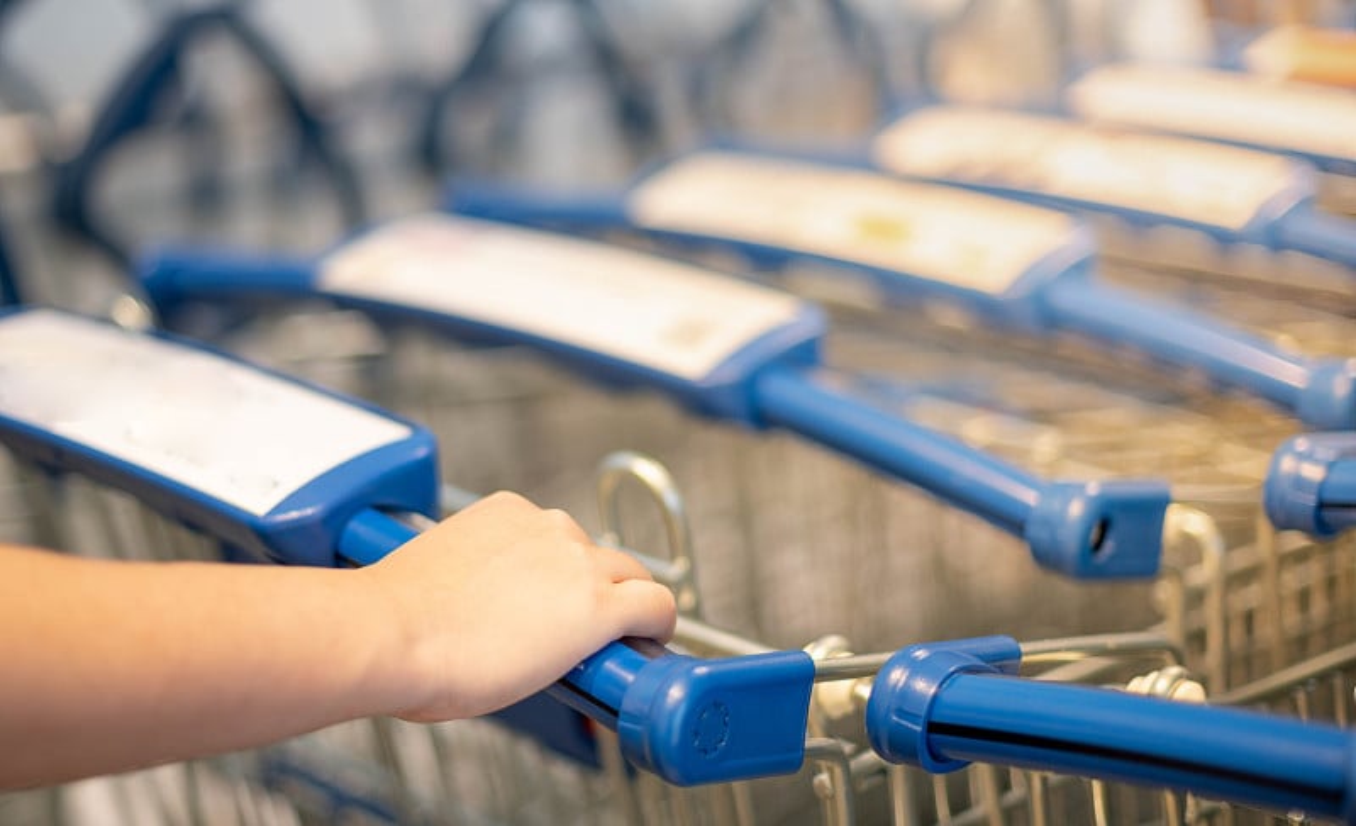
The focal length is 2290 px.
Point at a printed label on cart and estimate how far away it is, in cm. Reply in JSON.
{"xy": [561, 292], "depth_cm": 109.5}
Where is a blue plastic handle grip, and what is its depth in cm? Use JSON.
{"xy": [787, 402], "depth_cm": 99.0}
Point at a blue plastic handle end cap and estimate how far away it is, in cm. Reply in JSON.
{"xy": [717, 716], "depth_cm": 71.4}
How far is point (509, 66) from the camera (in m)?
1.473
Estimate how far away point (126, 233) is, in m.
1.287
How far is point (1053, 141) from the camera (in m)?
1.322
